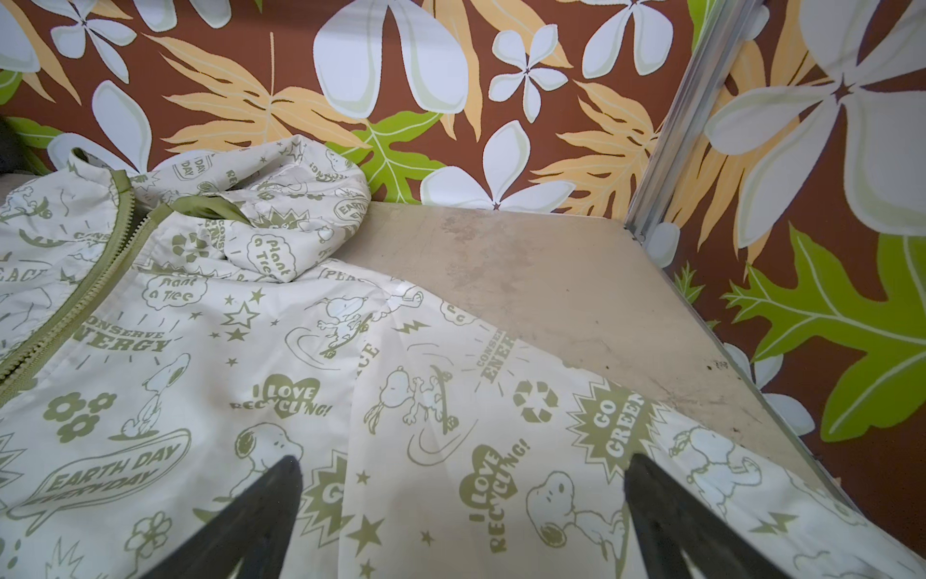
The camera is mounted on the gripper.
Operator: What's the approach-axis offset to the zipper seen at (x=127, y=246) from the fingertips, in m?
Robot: 0.198 meters
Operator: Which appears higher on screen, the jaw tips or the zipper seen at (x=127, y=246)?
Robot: the zipper seen at (x=127, y=246)
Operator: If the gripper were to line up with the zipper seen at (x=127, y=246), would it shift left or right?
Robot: left
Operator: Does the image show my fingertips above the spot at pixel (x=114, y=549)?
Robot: yes
